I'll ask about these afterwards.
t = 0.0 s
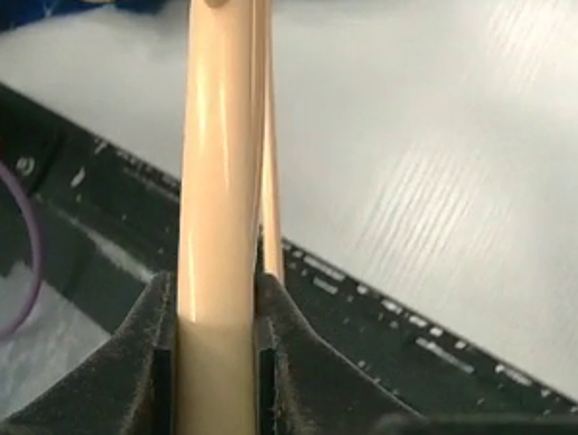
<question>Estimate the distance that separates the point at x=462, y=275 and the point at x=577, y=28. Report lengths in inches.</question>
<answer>5.5</answer>
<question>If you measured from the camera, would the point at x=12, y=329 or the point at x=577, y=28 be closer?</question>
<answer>point at x=577, y=28</answer>
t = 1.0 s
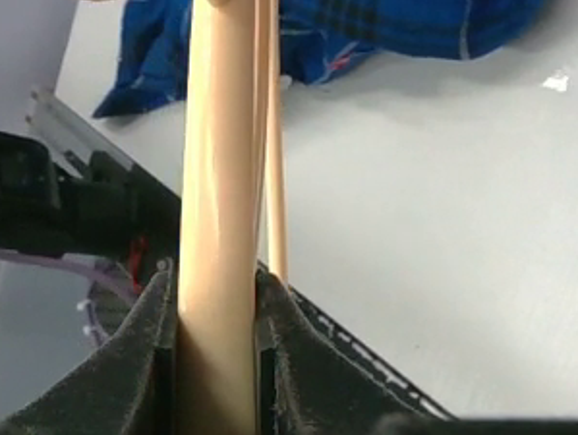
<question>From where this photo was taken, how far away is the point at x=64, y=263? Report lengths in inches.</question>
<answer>26.7</answer>
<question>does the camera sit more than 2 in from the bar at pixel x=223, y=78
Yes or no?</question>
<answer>Yes</answer>
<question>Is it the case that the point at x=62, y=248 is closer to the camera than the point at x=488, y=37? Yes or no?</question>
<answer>No</answer>
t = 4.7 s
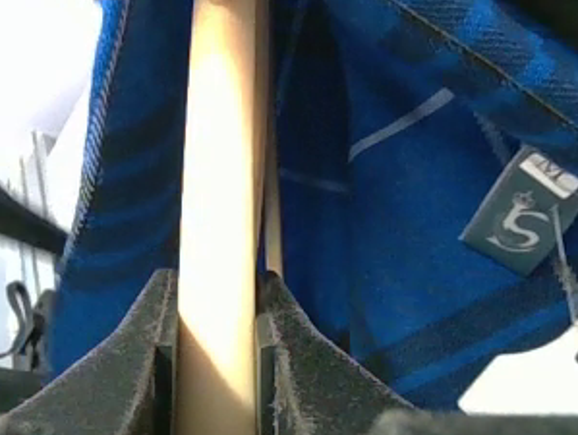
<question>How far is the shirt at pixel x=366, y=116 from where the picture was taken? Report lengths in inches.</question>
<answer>7.7</answer>
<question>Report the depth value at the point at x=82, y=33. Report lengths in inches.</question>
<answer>25.1</answer>
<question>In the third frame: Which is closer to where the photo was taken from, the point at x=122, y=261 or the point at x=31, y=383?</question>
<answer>point at x=122, y=261</answer>
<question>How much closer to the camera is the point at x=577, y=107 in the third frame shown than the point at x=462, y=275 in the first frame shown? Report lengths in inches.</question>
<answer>10.7</answer>
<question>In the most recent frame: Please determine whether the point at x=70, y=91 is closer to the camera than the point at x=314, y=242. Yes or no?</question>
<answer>No</answer>
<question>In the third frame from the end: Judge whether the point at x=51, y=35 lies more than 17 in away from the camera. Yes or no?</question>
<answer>Yes</answer>
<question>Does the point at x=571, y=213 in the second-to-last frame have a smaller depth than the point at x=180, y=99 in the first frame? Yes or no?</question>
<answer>Yes</answer>
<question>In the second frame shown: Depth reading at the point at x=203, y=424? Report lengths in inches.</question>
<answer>4.1</answer>
